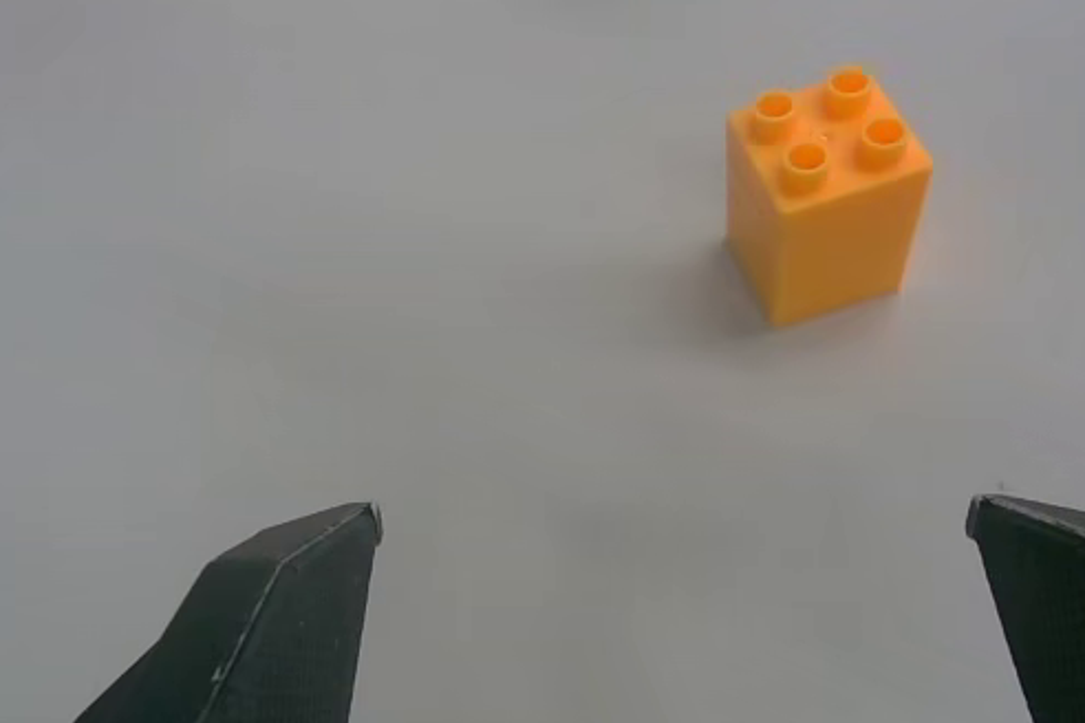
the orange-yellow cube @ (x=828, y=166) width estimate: 4.4 centimeters
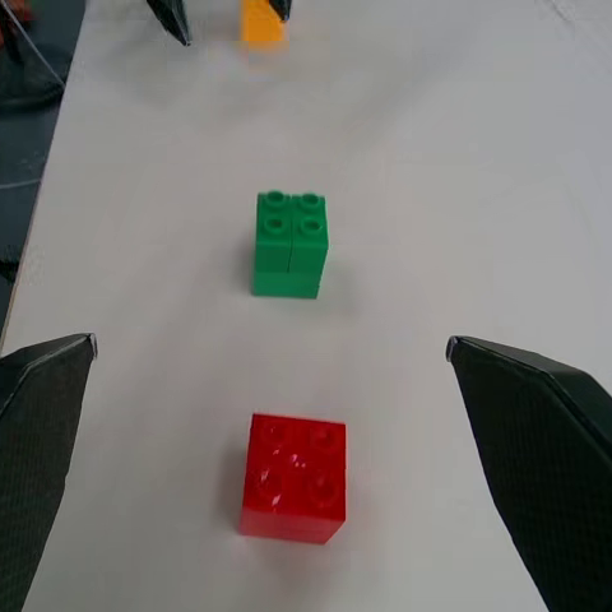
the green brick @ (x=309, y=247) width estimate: 1.4 centimeters
